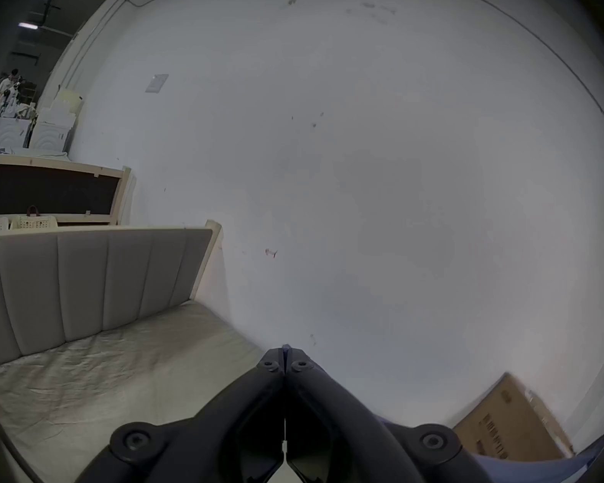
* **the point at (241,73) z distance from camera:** 862 millimeters
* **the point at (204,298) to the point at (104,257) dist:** 583 millimeters
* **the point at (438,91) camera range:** 645 millimeters
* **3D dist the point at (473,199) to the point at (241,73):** 1172 millimeters
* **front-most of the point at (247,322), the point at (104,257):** The point at (104,257)
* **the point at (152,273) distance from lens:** 612 millimeters
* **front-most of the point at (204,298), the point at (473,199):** The point at (473,199)
